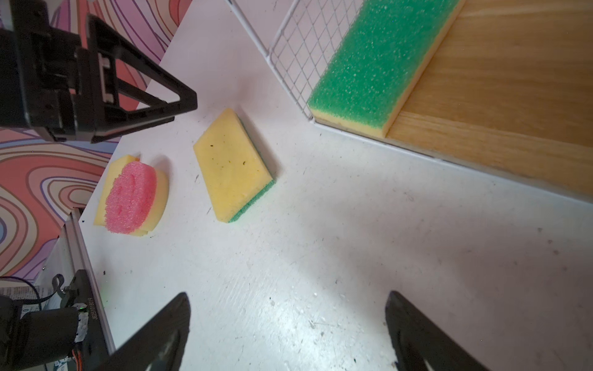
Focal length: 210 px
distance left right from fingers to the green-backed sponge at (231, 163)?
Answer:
2.5 inches left
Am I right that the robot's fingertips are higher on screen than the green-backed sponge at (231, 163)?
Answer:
no
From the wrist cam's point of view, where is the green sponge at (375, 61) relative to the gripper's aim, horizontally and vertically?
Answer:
2.6 inches right and 3.8 inches up
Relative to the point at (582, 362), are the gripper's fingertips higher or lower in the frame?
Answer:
higher
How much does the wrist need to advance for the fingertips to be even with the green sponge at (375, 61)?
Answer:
4.7 inches
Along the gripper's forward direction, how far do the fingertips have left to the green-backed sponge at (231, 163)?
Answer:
6.1 inches
